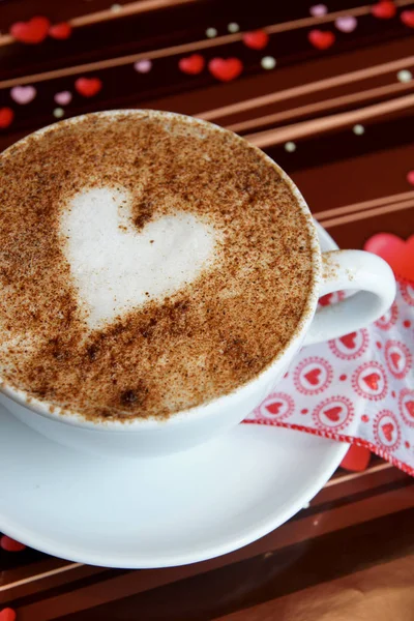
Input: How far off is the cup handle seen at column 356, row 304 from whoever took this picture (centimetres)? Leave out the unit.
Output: 33
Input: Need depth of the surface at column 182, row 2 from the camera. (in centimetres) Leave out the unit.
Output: 46
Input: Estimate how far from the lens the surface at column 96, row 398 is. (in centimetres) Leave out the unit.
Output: 29
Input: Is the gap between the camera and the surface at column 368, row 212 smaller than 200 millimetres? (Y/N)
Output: N.
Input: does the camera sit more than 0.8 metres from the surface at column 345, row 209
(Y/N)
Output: N.
